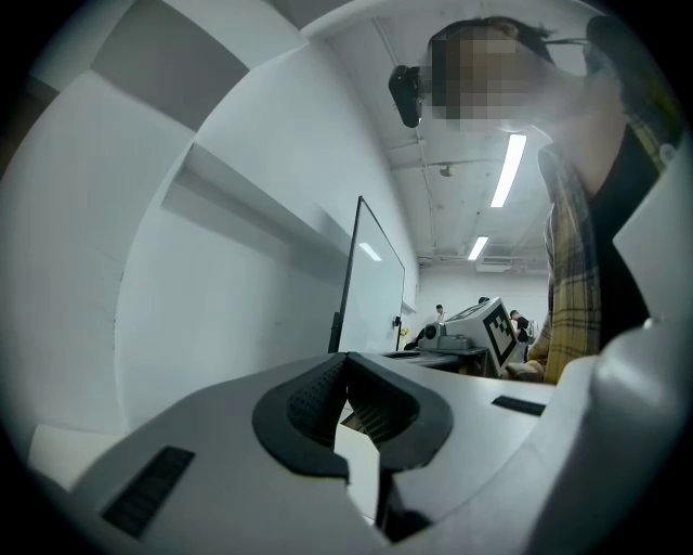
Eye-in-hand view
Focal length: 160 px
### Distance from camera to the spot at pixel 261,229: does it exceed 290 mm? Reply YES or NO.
YES.

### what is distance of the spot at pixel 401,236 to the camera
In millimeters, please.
It's 2321 mm away.

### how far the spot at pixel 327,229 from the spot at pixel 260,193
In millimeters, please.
They're about 353 mm apart.

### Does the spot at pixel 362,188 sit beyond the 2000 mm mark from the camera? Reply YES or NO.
NO.

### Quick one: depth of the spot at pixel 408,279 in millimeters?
It's about 2977 mm away.

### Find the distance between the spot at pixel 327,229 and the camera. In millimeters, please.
The camera is 764 mm from the spot at pixel 327,229.

